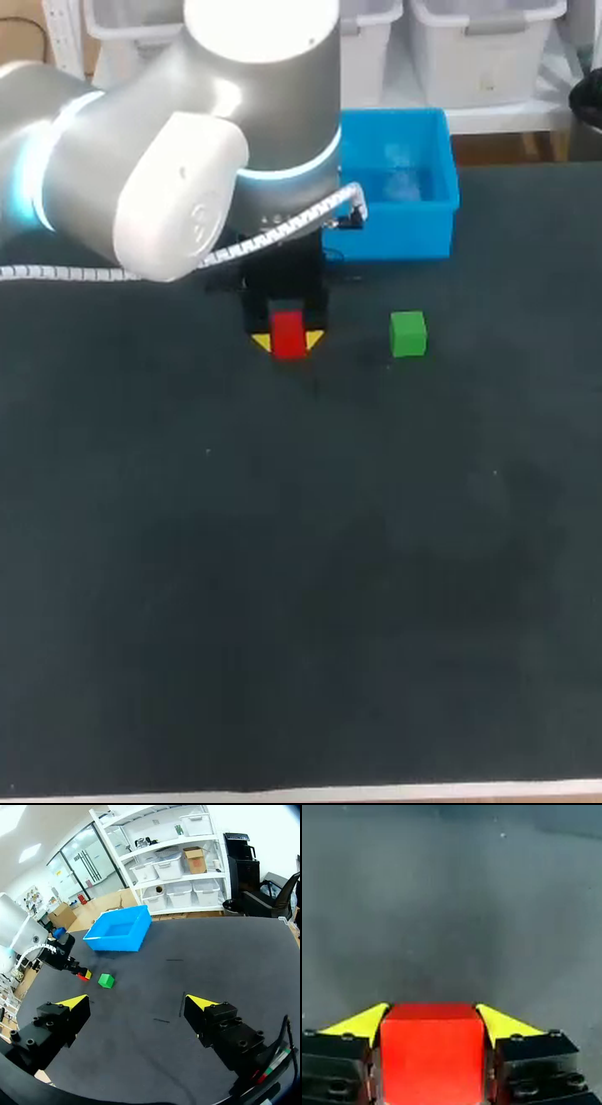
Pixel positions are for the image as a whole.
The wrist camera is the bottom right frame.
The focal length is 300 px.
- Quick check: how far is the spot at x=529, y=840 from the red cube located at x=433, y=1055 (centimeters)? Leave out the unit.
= 9.1
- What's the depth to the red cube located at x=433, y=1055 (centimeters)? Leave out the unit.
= 8.5
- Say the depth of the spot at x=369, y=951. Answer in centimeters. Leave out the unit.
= 10.9
